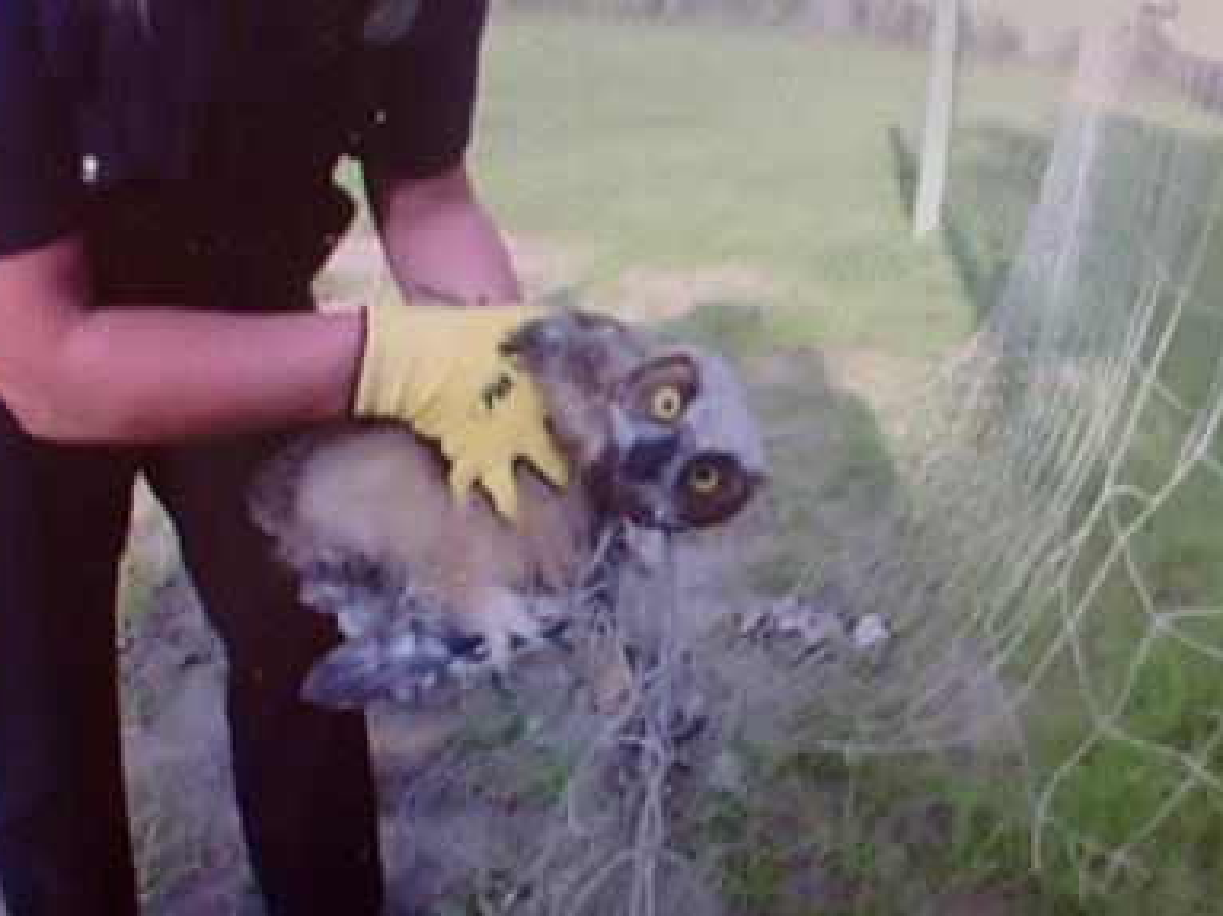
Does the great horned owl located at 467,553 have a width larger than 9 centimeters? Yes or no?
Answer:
Yes.
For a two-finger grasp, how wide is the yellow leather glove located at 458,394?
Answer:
About 11 centimeters.
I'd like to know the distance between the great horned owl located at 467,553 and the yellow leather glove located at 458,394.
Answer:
About 11 centimeters.
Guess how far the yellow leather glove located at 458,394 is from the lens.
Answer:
Estimated at 211 centimeters.
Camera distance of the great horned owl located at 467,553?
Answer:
The camera is 214 centimeters from the great horned owl located at 467,553.
